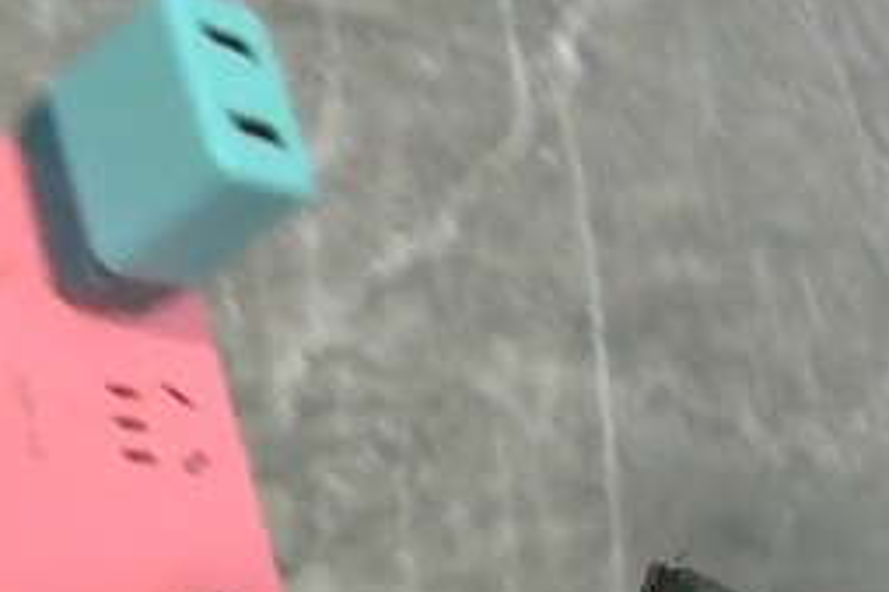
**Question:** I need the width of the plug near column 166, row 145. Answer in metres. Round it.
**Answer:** About 0.05 m, judging by the image.

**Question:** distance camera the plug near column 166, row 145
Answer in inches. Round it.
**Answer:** Around 9 in.

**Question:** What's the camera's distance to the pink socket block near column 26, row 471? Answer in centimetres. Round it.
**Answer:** 22 cm, roughly.

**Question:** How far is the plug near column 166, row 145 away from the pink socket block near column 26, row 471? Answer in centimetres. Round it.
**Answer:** About 6 cm.

